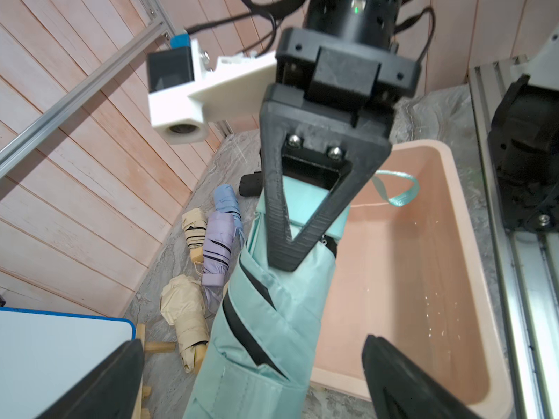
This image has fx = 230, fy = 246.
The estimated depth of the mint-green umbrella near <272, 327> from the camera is 12.5 cm.
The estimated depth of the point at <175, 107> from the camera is 12.7 cm.
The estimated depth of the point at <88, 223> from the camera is 50.7 cm.
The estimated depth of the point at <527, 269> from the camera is 34.1 cm.
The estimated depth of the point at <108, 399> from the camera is 6.5 cm.
